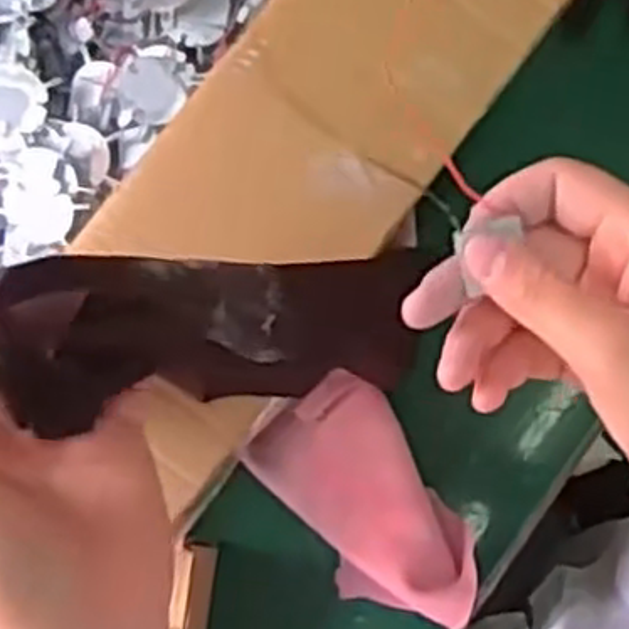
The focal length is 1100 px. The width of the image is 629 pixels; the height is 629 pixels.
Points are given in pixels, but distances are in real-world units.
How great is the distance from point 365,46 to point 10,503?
278 millimetres

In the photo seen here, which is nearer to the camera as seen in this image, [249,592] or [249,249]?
[249,249]

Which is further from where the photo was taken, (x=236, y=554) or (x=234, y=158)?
(x=236, y=554)

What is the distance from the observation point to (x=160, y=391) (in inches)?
18.71

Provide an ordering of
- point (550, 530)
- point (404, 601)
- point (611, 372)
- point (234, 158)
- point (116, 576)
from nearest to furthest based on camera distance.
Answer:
point (611, 372)
point (116, 576)
point (234, 158)
point (404, 601)
point (550, 530)

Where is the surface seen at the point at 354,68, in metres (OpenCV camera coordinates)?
(0.019, -0.112, 0.510)

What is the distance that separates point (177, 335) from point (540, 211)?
135mm

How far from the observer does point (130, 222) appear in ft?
1.647

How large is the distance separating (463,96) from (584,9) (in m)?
0.208

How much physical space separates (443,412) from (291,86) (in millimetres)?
215

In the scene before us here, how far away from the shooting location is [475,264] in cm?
31.1

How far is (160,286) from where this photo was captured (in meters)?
0.374

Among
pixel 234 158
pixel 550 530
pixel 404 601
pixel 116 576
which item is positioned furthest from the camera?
pixel 550 530

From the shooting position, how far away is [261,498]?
2.032ft

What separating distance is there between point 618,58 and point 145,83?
30.2cm

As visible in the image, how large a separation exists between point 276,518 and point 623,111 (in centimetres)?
33.0

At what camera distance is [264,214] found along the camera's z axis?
1.677 ft

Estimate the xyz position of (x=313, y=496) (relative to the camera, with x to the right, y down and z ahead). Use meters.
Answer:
(0.000, 0.100, 0.603)

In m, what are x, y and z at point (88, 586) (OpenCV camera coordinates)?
(-0.067, 0.081, 0.338)

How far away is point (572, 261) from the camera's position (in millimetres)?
326

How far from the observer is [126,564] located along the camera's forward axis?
0.347 meters

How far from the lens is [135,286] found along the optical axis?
1.196ft

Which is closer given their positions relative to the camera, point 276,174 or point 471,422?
point 276,174
